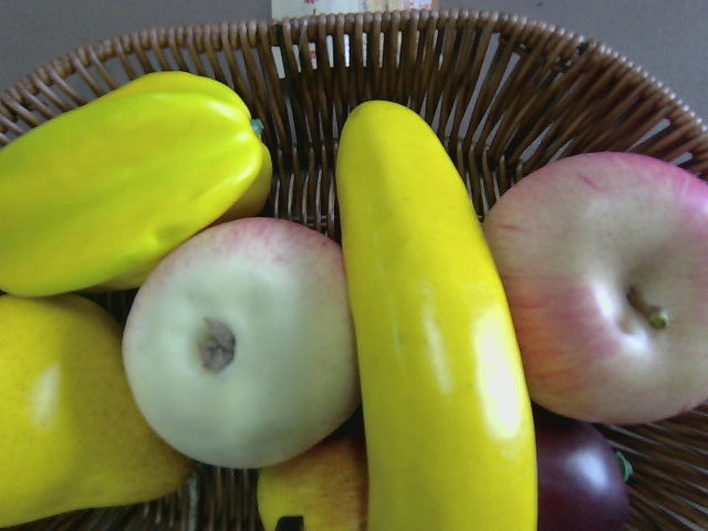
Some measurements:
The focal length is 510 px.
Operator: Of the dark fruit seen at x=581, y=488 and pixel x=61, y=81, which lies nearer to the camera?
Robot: the dark fruit seen at x=581, y=488
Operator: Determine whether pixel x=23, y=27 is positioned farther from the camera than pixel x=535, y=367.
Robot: yep
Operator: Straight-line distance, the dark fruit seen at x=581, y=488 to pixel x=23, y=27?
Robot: 11.4 inches
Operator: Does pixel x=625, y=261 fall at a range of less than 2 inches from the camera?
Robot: nope
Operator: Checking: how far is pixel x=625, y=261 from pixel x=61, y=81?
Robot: 7.7 inches
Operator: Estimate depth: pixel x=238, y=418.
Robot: 5.5 inches
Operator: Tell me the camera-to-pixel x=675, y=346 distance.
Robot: 5.3 inches
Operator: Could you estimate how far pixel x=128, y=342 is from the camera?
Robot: 5.8 inches
